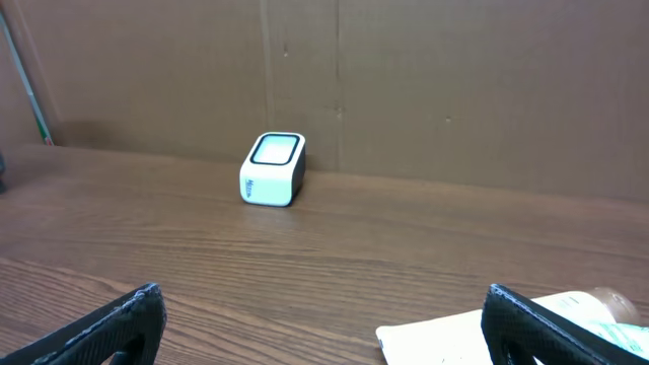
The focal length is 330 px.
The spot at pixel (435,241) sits 0.44 m from the camera.
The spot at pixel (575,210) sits 0.50 m from the camera.
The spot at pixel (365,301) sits 0.35 m from the camera.
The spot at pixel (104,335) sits 0.07 m from the camera.
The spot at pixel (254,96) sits 0.66 m from the camera.
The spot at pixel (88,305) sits 0.35 m from the camera.
